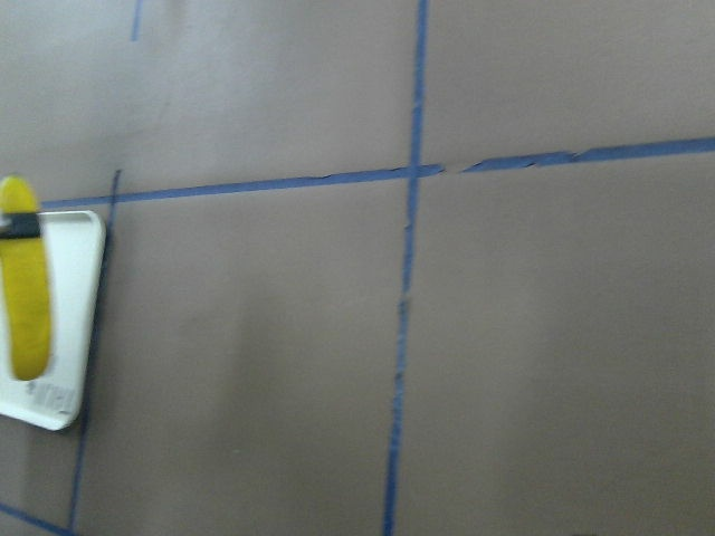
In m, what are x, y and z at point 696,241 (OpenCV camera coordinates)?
(0.225, -0.016, 0.343)

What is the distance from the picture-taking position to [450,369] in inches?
16.19

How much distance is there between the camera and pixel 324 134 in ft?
1.64

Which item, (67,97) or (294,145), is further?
(67,97)

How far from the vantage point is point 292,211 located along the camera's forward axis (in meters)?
0.51

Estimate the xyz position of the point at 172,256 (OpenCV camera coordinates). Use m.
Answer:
(-0.208, -0.011, 0.576)

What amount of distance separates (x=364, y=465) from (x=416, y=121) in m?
0.30

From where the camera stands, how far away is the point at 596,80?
1.269 feet

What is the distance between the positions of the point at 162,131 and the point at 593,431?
0.54 metres

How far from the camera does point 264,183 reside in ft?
1.73

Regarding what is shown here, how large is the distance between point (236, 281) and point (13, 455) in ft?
1.39

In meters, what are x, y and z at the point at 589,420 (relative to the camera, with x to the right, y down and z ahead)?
(0.161, 0.108, 0.360)

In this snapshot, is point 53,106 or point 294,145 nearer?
point 294,145

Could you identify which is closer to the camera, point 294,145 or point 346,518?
point 346,518

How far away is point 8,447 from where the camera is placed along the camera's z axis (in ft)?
2.22

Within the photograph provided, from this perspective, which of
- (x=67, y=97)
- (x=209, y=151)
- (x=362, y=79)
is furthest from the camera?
(x=67, y=97)

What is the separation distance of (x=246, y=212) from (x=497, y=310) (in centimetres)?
27.6

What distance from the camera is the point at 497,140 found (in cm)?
41.6

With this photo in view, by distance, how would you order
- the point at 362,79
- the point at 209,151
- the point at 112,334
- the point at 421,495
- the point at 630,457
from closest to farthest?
the point at 630,457
the point at 421,495
the point at 362,79
the point at 209,151
the point at 112,334

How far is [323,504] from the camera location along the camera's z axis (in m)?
0.45

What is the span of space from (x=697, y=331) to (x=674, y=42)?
20.3 cm

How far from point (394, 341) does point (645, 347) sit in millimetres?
185

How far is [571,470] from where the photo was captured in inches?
14.24
